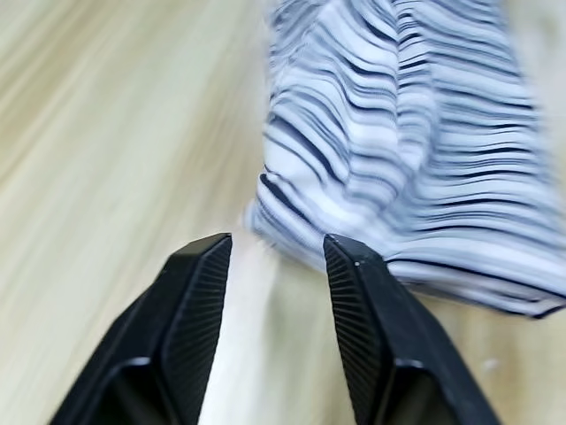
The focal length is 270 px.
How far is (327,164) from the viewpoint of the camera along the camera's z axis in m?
0.14

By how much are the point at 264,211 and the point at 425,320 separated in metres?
0.10

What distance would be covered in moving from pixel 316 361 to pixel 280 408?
0.079 feet

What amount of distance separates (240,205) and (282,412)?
0.331 ft

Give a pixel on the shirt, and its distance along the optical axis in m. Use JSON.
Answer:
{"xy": [425, 150], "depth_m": 0.151}

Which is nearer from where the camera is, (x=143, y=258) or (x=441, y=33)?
(x=143, y=258)

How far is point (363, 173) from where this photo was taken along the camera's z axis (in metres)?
0.15

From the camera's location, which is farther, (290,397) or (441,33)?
(441,33)

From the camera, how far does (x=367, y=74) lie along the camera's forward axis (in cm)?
17.2

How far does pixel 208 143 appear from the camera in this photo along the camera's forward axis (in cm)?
16.8

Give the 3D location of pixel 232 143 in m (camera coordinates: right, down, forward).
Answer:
(-0.033, -0.052, 0.166)

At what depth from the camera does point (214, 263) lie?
7.9 cm

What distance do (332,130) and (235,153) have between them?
5.9cm

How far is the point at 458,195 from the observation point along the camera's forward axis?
14.2cm

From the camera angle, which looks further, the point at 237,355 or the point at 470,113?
the point at 470,113

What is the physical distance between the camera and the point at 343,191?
0.464 ft

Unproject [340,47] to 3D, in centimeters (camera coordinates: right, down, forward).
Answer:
(3.6, -12.0, 17.8)

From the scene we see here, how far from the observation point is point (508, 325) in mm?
122
